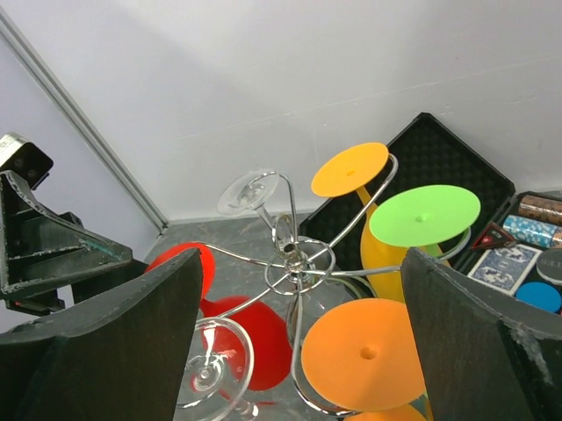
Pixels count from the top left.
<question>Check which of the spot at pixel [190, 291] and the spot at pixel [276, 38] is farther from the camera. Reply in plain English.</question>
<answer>My answer is the spot at pixel [276, 38].</answer>
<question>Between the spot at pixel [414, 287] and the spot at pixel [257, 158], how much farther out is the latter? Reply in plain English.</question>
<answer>Around 74.6 cm deeper.</answer>
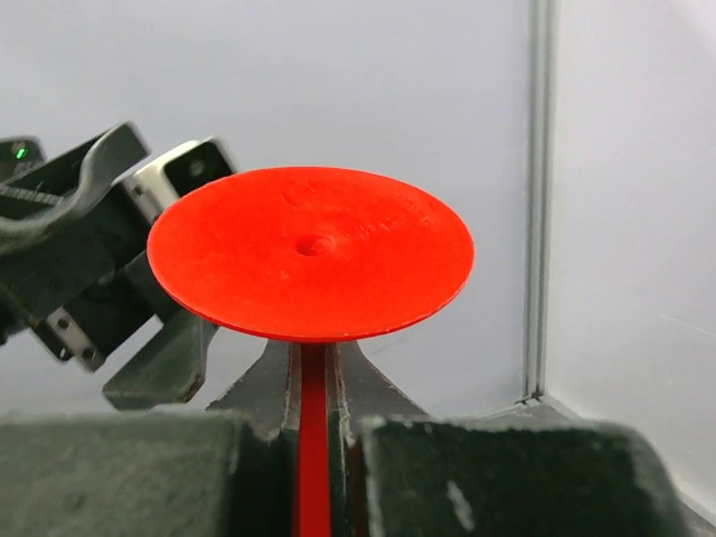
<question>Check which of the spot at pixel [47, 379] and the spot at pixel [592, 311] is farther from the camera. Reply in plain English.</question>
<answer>My answer is the spot at pixel [592, 311].</answer>
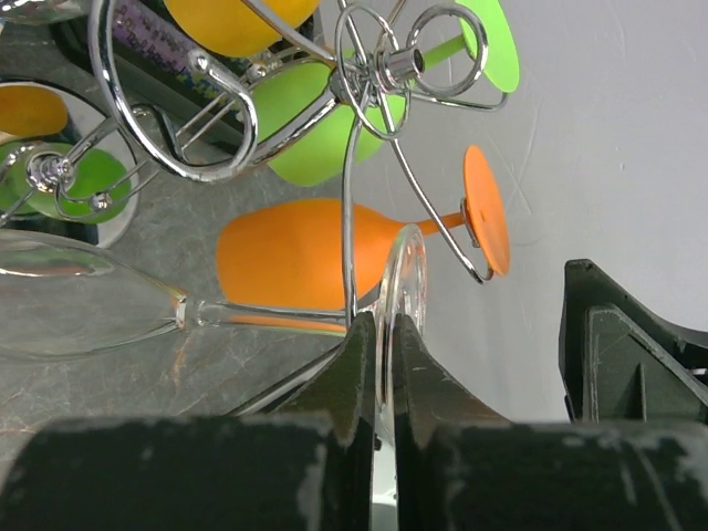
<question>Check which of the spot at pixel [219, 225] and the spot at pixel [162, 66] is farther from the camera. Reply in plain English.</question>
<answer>My answer is the spot at pixel [219, 225].</answer>
